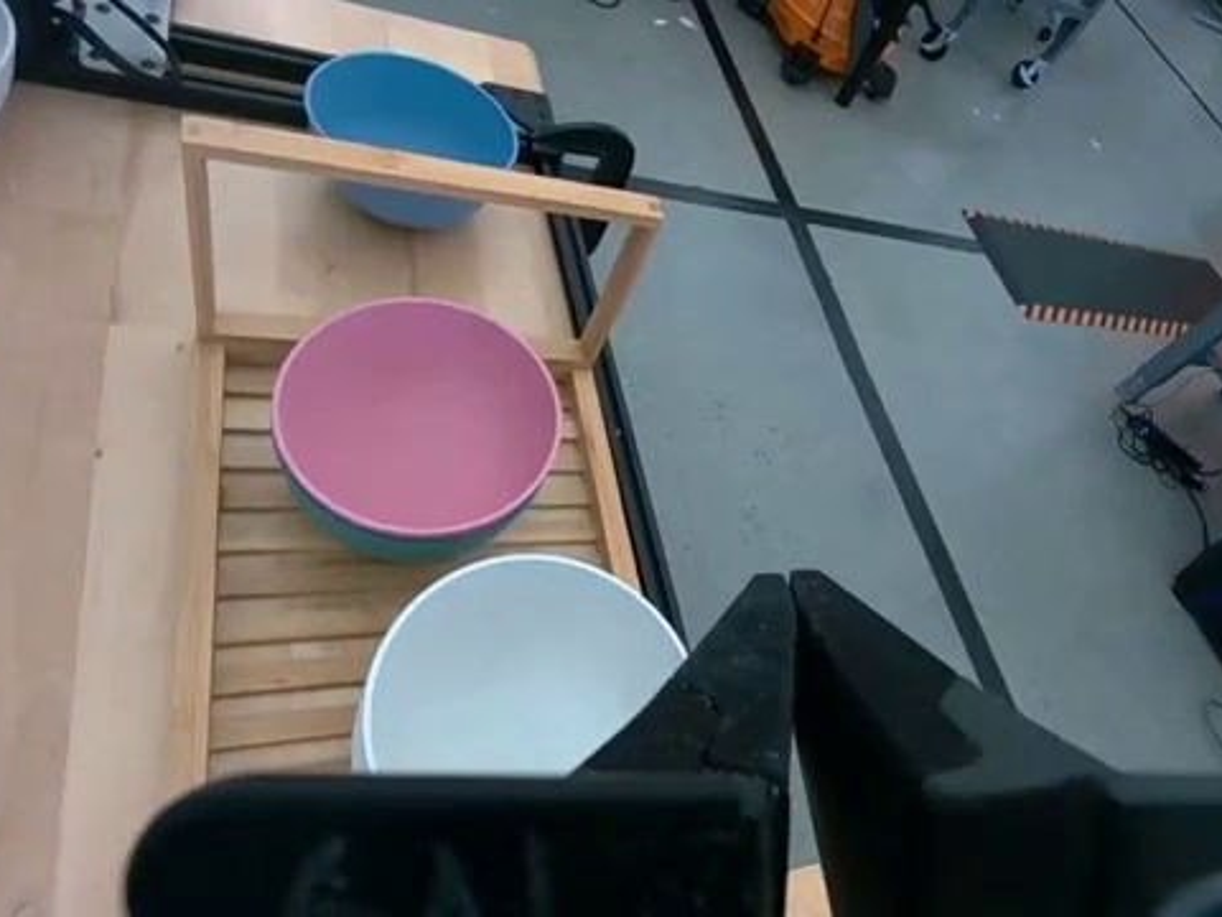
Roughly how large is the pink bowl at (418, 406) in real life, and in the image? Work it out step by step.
Real size ≈ 14.8 cm
Edge pixels: (273, 419), (558, 419)
Size in pixels = 558 − 273 = 285 px
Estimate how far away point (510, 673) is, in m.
0.400
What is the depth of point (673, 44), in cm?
267.1
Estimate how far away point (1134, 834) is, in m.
0.035
